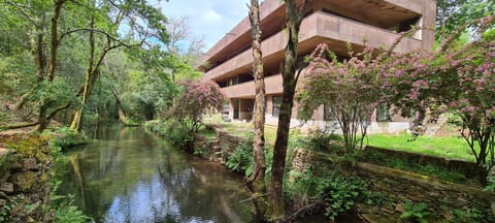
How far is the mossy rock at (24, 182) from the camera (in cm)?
274.0
